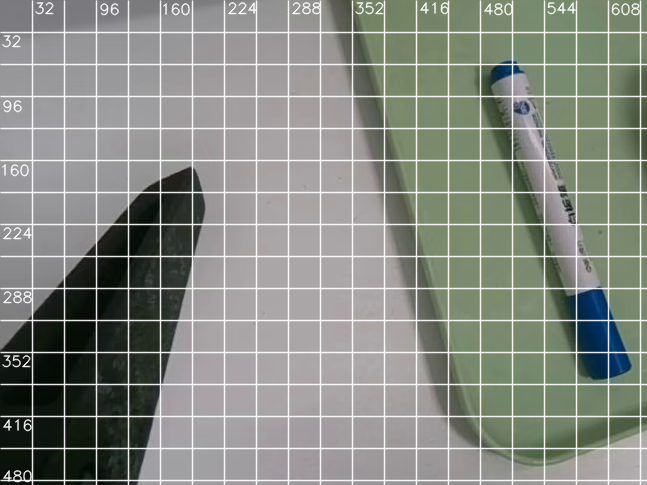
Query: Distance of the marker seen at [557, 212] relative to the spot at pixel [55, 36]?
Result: approximately 8.7 in
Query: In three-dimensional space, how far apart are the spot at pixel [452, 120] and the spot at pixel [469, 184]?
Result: approximately 1.2 in
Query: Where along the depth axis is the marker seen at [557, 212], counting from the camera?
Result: approximately 11.4 in
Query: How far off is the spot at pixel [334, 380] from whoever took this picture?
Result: approximately 11.2 in
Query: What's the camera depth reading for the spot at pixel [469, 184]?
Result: approximately 11.9 in
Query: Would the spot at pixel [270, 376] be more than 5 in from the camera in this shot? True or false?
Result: true
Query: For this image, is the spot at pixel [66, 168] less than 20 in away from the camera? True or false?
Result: true
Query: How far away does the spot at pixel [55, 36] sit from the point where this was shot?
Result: approximately 11.6 in
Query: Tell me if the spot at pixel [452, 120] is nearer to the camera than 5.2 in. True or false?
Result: false
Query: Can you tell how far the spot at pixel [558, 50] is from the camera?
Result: approximately 12.5 in
